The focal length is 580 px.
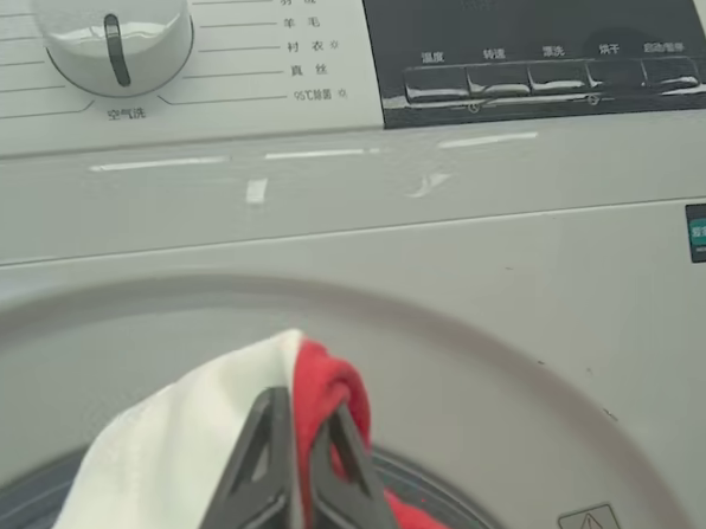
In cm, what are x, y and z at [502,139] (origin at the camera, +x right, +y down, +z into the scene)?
(5.6, -4.6, 23.2)

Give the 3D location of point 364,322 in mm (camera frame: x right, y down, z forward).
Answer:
(4, 22, 214)

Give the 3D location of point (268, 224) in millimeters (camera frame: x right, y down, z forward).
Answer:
(-30, -14, 206)

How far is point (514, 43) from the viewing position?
24.1 centimetres

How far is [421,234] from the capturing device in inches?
8.46

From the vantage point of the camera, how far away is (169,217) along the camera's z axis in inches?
7.83

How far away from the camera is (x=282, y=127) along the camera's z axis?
213mm

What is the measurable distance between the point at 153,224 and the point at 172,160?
0.076 ft

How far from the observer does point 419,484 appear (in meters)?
0.22

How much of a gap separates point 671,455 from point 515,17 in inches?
7.22

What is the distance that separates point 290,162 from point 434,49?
7.2 centimetres

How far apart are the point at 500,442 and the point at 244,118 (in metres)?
0.15

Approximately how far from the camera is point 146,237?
19.7 centimetres

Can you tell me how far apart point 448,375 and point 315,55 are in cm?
12.9

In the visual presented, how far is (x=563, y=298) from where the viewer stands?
0.22 m

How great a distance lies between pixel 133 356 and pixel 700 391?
219 millimetres

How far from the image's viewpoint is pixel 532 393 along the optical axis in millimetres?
225

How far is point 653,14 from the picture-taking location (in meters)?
0.26
